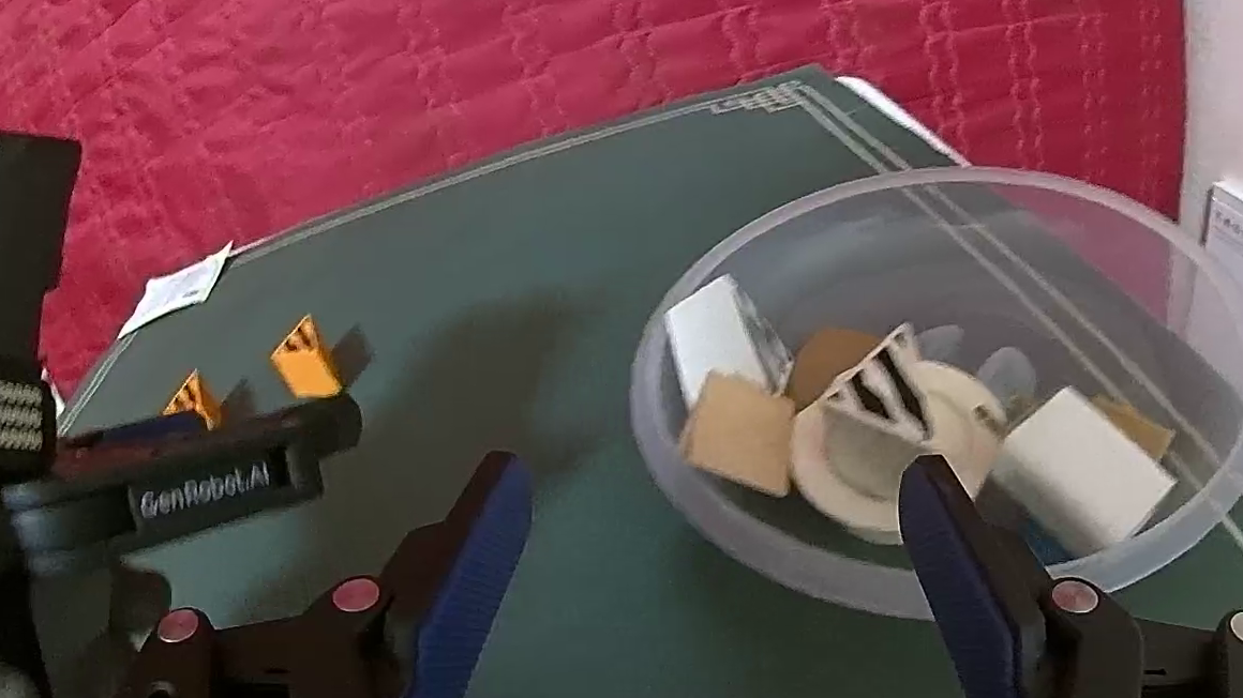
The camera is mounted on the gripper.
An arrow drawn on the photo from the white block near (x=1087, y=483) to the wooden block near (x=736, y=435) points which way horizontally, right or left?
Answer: left
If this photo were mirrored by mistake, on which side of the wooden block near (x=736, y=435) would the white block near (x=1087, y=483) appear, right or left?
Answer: left
